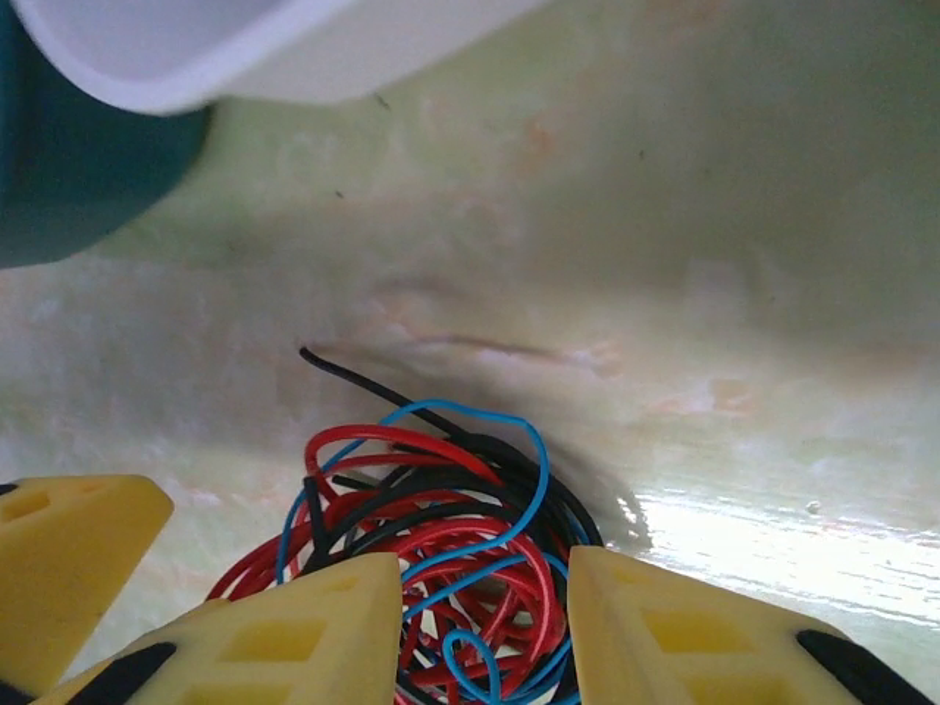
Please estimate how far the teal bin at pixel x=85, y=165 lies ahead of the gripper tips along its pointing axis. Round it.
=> 0.10 m.
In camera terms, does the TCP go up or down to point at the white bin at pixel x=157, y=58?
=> Up.
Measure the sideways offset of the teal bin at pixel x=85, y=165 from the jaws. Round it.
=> Left: 0.11 m.
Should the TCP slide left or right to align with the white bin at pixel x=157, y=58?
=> Left.
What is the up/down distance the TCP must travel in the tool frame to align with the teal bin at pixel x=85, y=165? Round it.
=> Up: 0.05 m.
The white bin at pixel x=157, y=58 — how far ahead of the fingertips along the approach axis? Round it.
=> 0.07 m.
